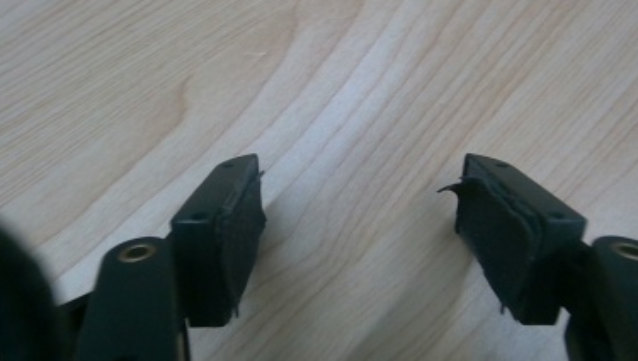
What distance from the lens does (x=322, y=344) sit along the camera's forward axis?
0.321 ft

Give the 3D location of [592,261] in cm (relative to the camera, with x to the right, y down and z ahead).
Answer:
(4.9, 1.4, 6.3)

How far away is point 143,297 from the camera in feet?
0.191

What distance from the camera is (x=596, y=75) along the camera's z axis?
0.133 m

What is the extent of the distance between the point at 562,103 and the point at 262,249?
116mm

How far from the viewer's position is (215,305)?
7.3 centimetres

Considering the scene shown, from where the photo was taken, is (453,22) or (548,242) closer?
(548,242)

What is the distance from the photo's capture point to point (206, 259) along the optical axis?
7.0cm

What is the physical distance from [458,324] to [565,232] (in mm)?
45

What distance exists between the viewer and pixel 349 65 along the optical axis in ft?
0.451

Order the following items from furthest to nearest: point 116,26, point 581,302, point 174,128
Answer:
point 116,26
point 174,128
point 581,302

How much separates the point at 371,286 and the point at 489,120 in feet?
0.233

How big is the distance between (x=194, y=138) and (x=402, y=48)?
0.272ft

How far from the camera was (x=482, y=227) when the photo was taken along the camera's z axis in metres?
0.086

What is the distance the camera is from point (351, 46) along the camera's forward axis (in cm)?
14.1

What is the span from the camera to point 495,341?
96 millimetres

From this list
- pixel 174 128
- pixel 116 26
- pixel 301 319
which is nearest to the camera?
pixel 301 319

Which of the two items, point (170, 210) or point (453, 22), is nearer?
point (170, 210)

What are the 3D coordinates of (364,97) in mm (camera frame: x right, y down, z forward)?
(16, -29, 131)

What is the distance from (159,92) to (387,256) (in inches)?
3.84

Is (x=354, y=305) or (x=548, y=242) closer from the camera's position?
(x=548, y=242)

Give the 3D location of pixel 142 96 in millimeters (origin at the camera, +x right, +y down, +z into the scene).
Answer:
(-63, -30, 134)

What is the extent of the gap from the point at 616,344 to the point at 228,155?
10.7cm
